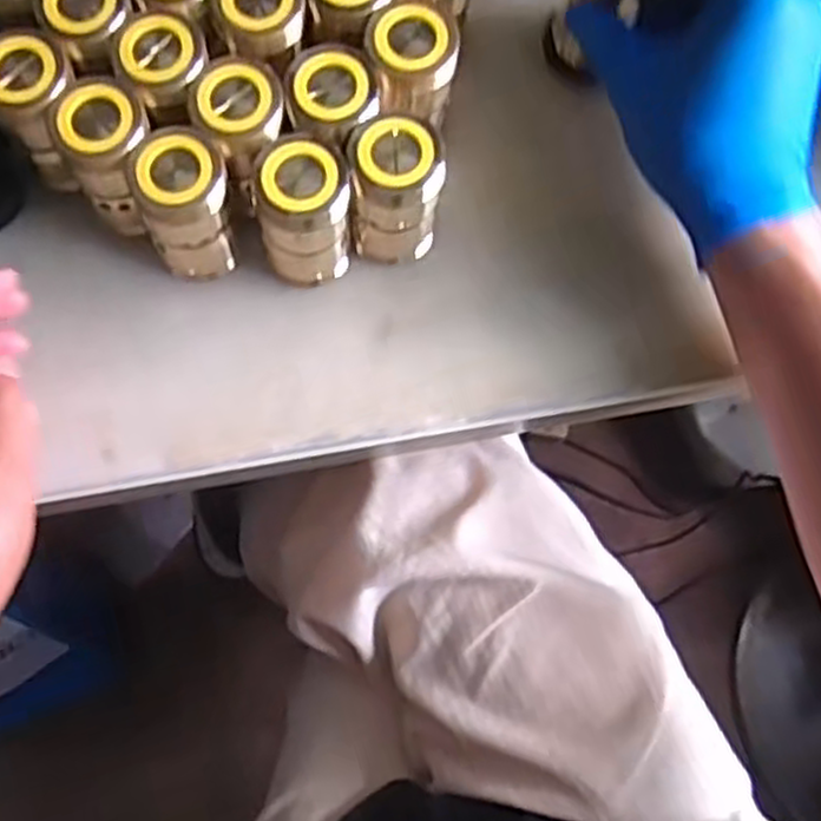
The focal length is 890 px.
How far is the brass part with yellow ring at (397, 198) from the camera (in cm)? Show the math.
Endpoints: (395, 115), (399, 263)
Actual size ~ 6.7 cm
Size in the image = sqrt((399 - 395)**2 + (263 - 115)**2) = 148 px
Depth = focal length * actual size / size in the image = 890 * 6.7 / 148 = 40.3 cm
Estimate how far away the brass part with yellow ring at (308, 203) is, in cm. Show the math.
Endpoints: (303, 137), (299, 285)
Actual size ~ 6.7 cm
Size in the image = sqrt((303 - 299)**2 + (285 - 137)**2) = 148 px
Depth = focal length * actual size / size in the image = 890 * 6.7 / 148 = 40.3 cm
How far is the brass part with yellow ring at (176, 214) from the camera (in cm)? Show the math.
Endpoints: (175, 129), (189, 280)
Actual size ~ 6.8 cm
Size in the image = sqrt((189 - 175)**2 + (280 - 129)**2) = 152 px
Depth = focal length * actual size / size in the image = 890 * 6.8 / 152 = 39.8 cm
